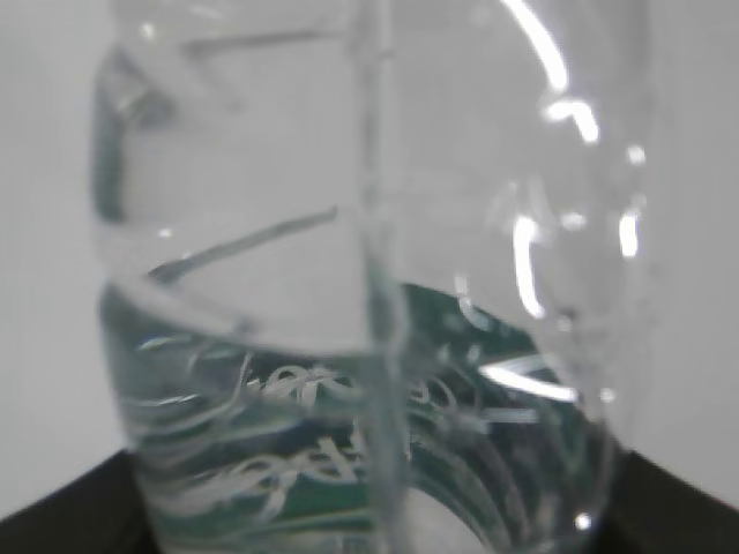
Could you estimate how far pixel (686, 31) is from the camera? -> 313mm
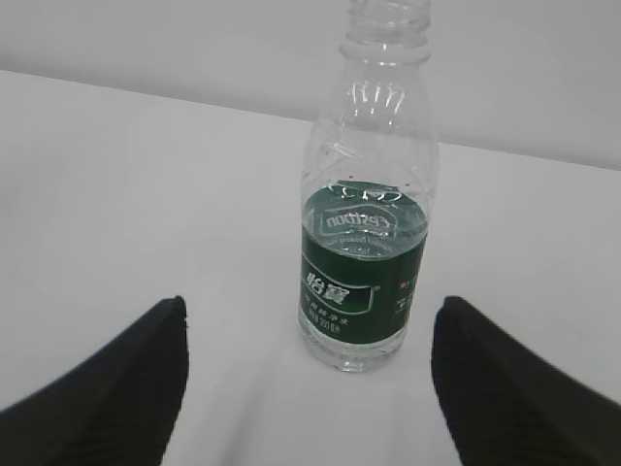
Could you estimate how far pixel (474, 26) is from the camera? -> 413mm
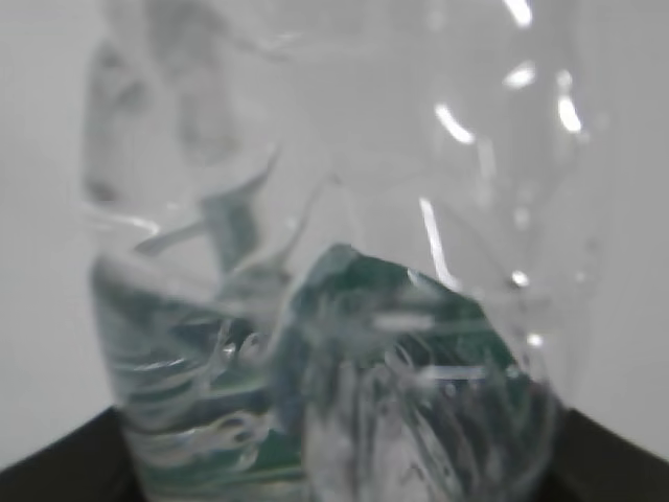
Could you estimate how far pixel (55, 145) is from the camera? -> 300mm
